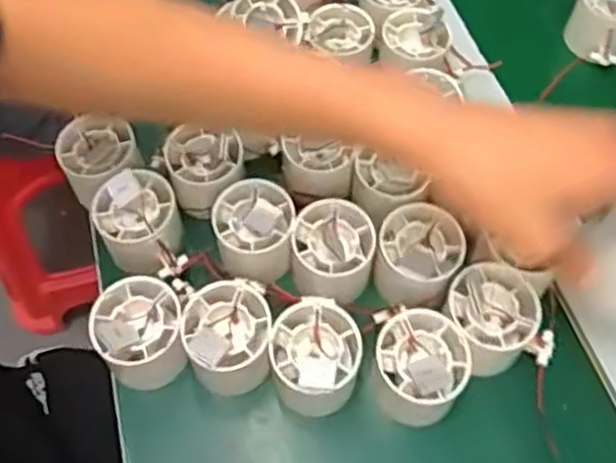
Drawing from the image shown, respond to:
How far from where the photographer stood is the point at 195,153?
503 millimetres

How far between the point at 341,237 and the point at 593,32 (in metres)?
0.291

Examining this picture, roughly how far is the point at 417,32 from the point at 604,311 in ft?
0.825

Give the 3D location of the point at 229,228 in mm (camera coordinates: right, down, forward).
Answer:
(-52, -5, 476)

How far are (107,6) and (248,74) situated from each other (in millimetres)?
78

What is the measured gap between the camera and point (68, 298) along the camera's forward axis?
1.174 metres

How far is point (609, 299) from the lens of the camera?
0.417 m

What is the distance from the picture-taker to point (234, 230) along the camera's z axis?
0.477 metres

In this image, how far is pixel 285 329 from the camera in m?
0.442

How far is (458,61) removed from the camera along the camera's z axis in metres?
0.564

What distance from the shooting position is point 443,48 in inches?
21.30

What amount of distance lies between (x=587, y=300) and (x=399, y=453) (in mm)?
173

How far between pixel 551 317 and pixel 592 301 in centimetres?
5.4

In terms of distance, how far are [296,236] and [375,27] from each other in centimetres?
18.7

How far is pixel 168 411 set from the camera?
477 millimetres

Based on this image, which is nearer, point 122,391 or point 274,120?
point 274,120

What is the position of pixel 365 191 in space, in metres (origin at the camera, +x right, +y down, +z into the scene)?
(0.039, -0.029, 0.484)

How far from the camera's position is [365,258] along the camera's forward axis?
464 mm

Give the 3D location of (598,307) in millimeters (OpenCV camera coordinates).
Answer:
(165, 40, 422)
